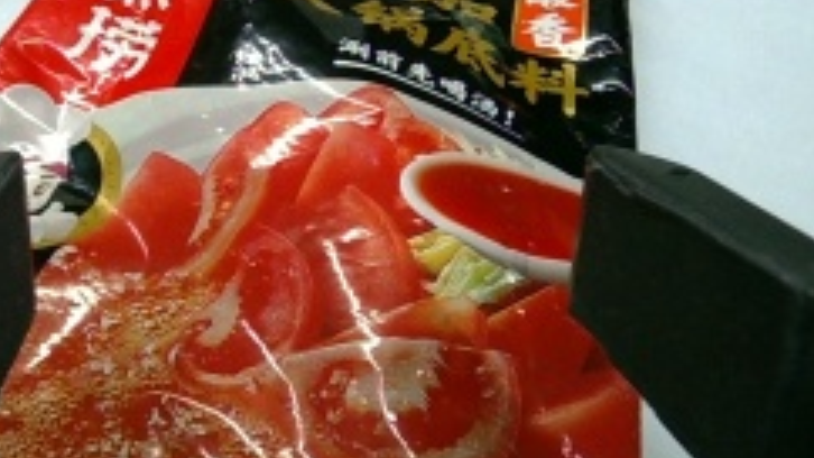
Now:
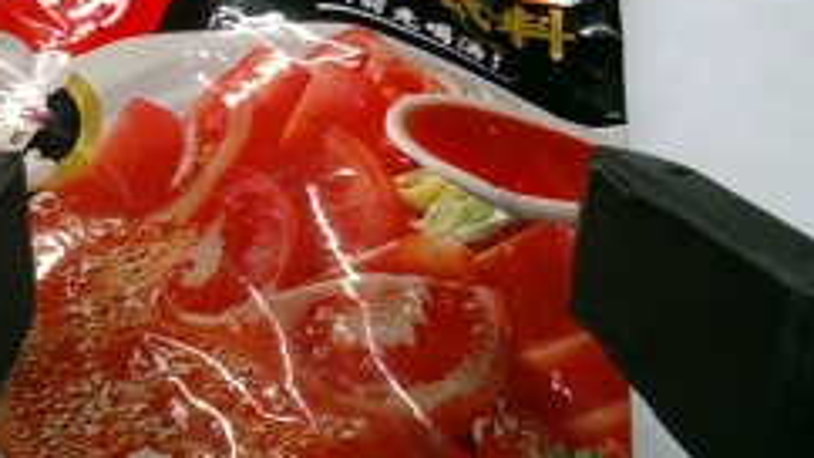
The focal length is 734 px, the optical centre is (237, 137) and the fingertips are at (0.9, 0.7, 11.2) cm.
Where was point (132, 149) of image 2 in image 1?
[152, 204]
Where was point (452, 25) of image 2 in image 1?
[466, 81]
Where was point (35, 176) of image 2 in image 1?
[57, 231]
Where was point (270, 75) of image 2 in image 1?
[288, 132]
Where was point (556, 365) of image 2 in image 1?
[566, 429]
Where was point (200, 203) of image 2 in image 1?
[217, 260]
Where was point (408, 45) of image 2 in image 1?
[423, 102]
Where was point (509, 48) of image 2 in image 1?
[522, 104]
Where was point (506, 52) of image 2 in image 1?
[519, 107]
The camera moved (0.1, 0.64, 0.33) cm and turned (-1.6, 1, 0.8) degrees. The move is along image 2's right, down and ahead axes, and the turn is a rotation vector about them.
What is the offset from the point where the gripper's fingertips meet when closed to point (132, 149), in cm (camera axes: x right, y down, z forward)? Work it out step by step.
Same point in image 1: (152, 204)
Lens distortion: small
With the camera's turn undone = (152, 204) rotated by (1.6, -1, -0.8) degrees = (140, 185)
Shift in y = 185 - 149 = 36 px
Pixels from centre = 185 - 137 = 48 px
Depth = (focal length * move down - pixels from centre * move ahead) / shift = (734 * 0.64 - 48 * 0.33) / 36 = (469.76 - 15.84) / 36 = 453.92 / 36 = 12.6 cm
Right of the camera = (x - centre x) * depth / focal length = (132 - 237) * 12.6 / 734 = -1.8 cm
Down from the camera = (y - centre y) * depth / focal length = (149 - 137) * 12.6 / 734 = 0.2 cm
From the fingertips = (right, down, depth) - fingertips = (-1.8, 0.2, 12.6) - (0.9, 0.7, 11.2) = (-2.7, -0.5, 1.4) cm
Between the fingers? maybe
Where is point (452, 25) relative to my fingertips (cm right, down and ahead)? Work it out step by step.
Same point in image 1: (466, 81)
Lens distortion: small
With the camera's turn undone = (466, 81) rotated by (1.6, -1, -0.8) degrees = (452, 58)
Shift in y = 58 - 25 = 33 px
Pixels from centre = 58 - 137 = -79 px
Depth = (focal length * move down - pixels from centre * move ahead) / shift = (734 * 0.64 - (-79) * 0.33) / 33 = (469.76 - (-26.07)) / 33 = 495.83 / 33 = 15.0 cm
Right of the camera = (x - centre x) * depth / focal length = (452 - 237) * 15.0 / 734 = 4.4 cm
Down from the camera = (y - centre y) * depth / focal length = (25 - 137) * 15.0 / 734 = -2.3 cm
From the fingertips = (right, down, depth) - fingertips = (4.4, -2.3, 15.0) - (0.9, 0.7, 11.2) = (3.5, -3.0, 3.8) cm
Between the fingers? no
